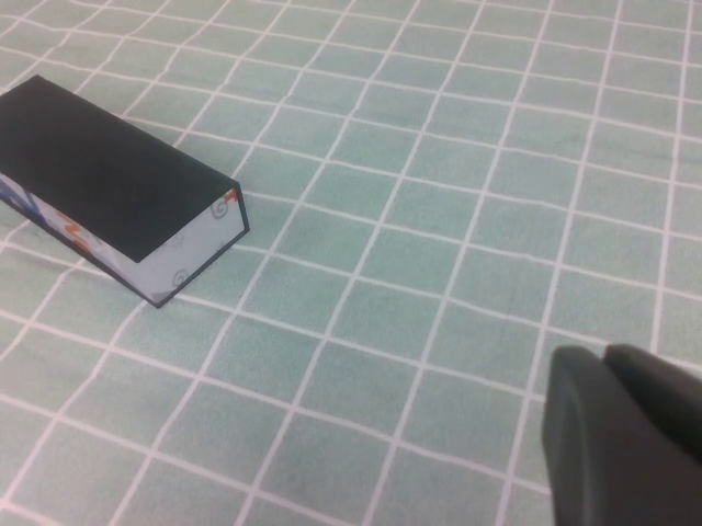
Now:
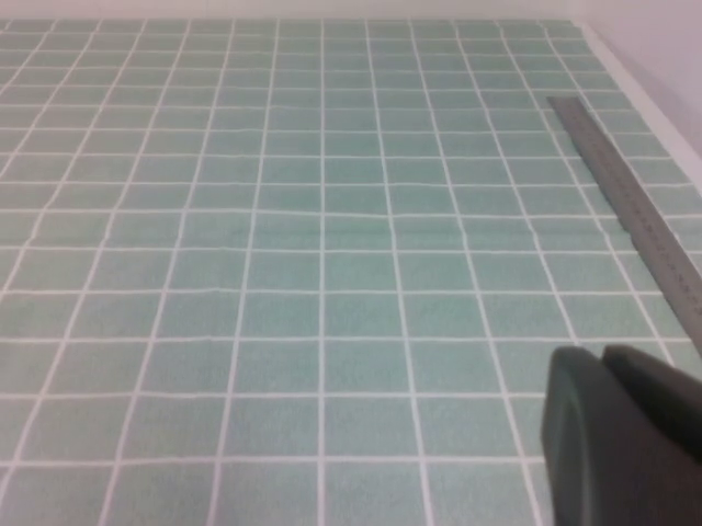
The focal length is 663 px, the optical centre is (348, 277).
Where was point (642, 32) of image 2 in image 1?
out of view
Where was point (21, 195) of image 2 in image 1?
[350, 60]
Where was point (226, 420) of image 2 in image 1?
[539, 353]
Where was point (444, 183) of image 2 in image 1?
out of view
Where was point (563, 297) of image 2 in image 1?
out of view
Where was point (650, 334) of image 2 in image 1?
out of view
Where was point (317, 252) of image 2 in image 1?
[666, 182]
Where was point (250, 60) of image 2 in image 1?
out of view
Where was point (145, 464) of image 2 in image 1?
[450, 375]
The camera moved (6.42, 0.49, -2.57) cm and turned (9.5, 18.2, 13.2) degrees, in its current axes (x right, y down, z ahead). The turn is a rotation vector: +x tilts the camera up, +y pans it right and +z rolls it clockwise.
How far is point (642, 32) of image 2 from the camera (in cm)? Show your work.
Same point in image 1: out of view, so can't triangulate
Depth by eye ≈ 72.6 cm
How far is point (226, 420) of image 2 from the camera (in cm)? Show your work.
Same point in image 1: (539, 353)
Lens distortion: small
Corrected for the turn = (539, 353) rotated by (-9.5, -18.2, -13.2) degrees = (352, 440)
Shift in x = 352 - 226 = 126 px
Pixels from centre = 352 - 348 = 4 px
Depth = (focal length · move right - pixels from centre · move ahead) / shift = (663 · 6.42 - 4 · (-2.57)) / 126 = (4256.46 - (-10.28)) / 126 = 4266.74 / 126 = 33.9 cm
